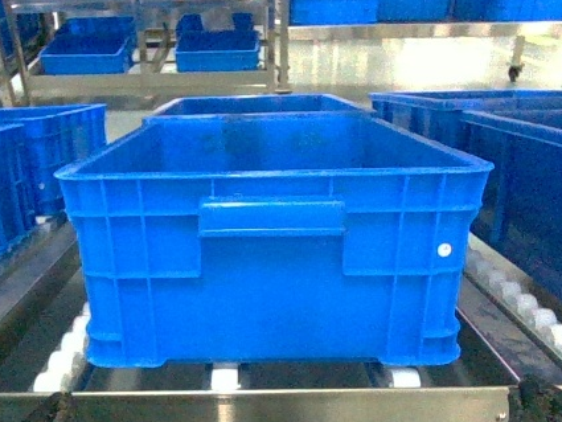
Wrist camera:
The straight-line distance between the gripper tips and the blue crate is 29.3 centimetres.
